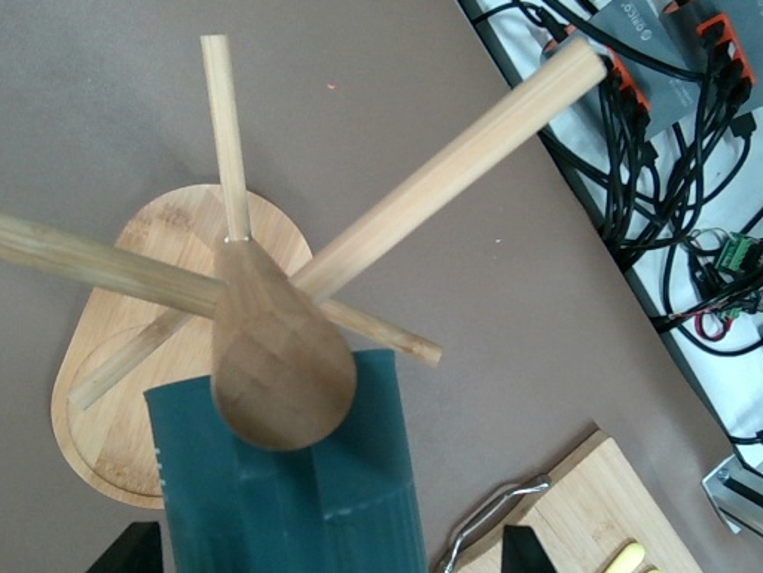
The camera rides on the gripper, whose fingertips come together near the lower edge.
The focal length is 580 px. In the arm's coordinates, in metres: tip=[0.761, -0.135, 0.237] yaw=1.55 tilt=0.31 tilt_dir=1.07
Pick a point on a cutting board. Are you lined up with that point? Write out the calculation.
Cutting board: at (598, 508)
Going straight down, the gripper lands at: (331, 557)
Offset right in the picture ≈ 0.270 m
Offset up in the picture ≈ -0.151 m (measured in the arm's xy plane; from this camera angle, the point appears above the landing spot)
Picture right, in the arm's axes = (cos(yaw), sin(yaw)) = (cos(1.55), sin(1.55)) = (0.021, 1.000)
Picture up, in the arm's axes = (-sin(yaw), cos(yaw)) = (-1.000, 0.021)
Move = offset right · picture right + offset up · picture up = 0.270 · (0.021, 1.000) + (-0.151) · (-1.000, 0.021) = (0.157, 0.267) m
New position = tip + move = (0.761, -0.135) + (0.157, 0.267) = (0.918, 0.132) m
Distance to move = √(0.157² + 0.267²) = 0.310 m
Lined up (within 0.02 m)? 0.310 ≥ 0.02, so no
